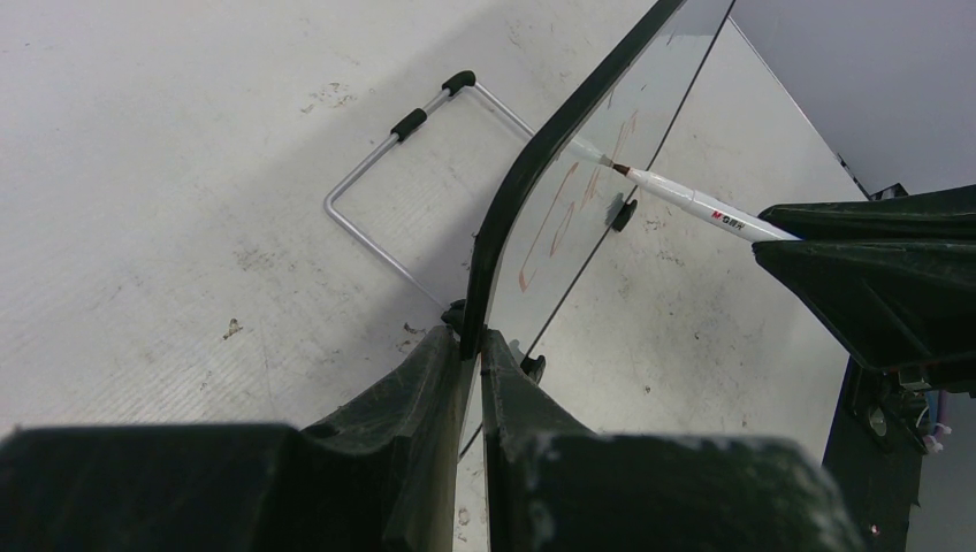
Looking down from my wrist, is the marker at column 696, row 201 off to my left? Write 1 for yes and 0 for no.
0
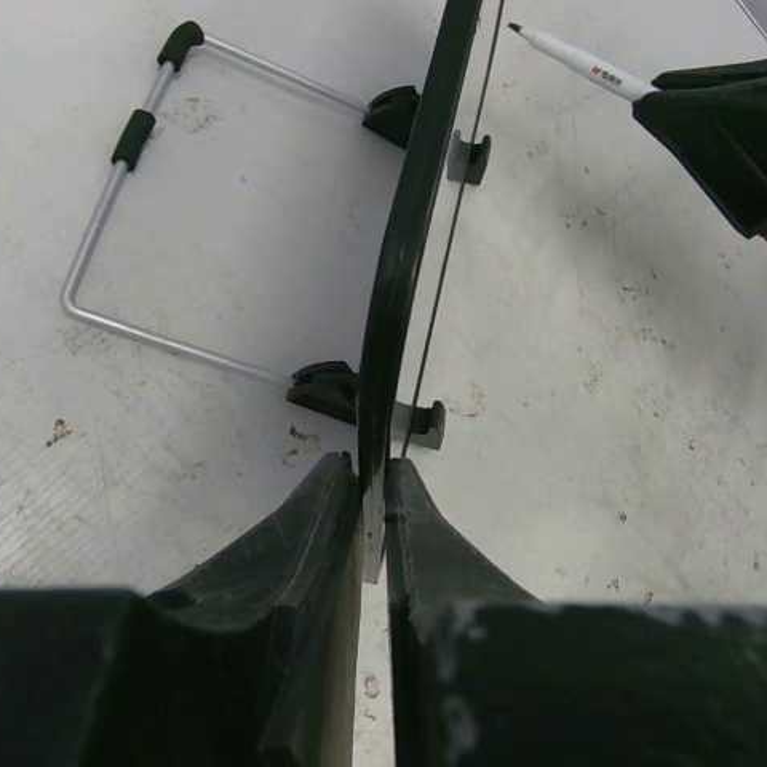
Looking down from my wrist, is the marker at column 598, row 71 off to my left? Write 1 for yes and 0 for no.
0
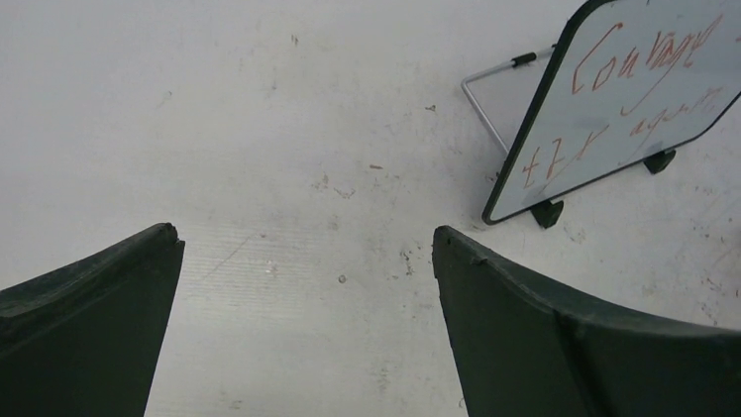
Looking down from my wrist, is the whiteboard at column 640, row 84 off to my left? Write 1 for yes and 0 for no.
0
